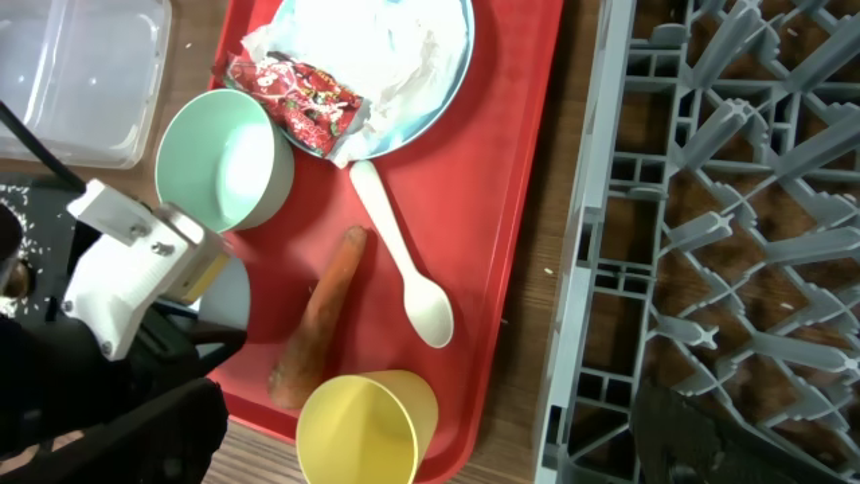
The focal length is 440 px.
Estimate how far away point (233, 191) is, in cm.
39.3
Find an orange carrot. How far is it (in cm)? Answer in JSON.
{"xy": [297, 371], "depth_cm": 31.5}
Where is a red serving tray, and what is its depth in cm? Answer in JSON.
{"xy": [454, 176], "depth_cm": 33.3}
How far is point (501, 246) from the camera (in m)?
0.313
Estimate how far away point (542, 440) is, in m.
0.204
